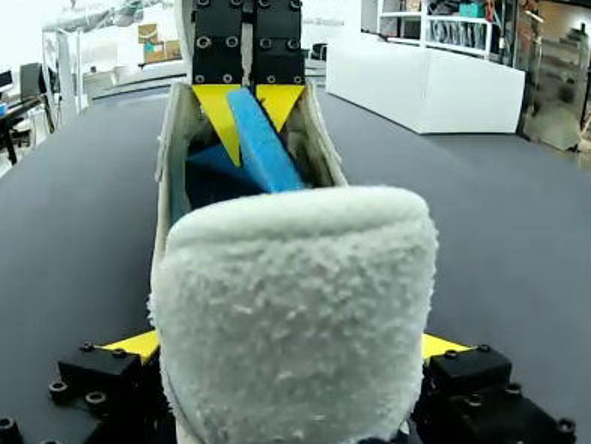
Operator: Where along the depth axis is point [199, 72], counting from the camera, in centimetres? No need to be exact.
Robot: 11 centimetres
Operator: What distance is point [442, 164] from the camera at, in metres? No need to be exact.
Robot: 0.37 metres
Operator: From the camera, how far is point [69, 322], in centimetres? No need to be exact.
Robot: 15 centimetres
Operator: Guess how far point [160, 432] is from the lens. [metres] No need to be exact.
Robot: 0.11 metres
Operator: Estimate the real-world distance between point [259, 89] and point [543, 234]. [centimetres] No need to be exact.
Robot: 29 centimetres
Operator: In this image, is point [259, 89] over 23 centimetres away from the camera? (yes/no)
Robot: no
